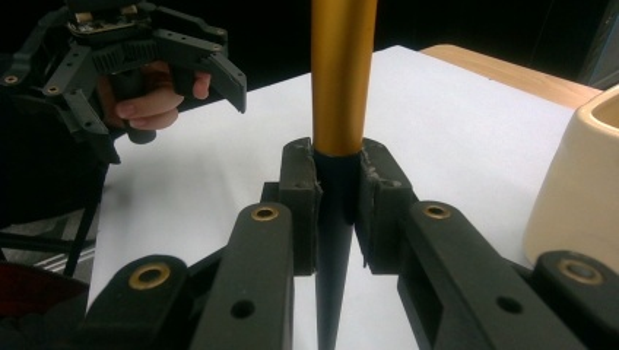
[request] Say how far the surface at (597, 34) is from the surface at (348, 89). Give it in m.
[reply] Straight line: 1.570 meters.
[request] Pick the farther one: the surface at (282, 85) or the surface at (481, 180).
[reply] That's the surface at (282, 85).
[request] i need the depth for the surface at (70, 85)
Give it in m.
[reply] I'd say 0.175 meters.
[request] Relative to the surface at (600, 207), how far back does the surface at (597, 34) sit? Give it in m.
[reply] The surface at (597, 34) is farther by 0.999 meters.
[request] does the camera sit more than 0.2 meters from the surface at (348, 89)
Write 1 for yes and 0 for no.
[reply] 0
[request] How far is the surface at (428, 187) from me, looking through this camera? Give it in m.
[reply] 0.283 meters from the camera.
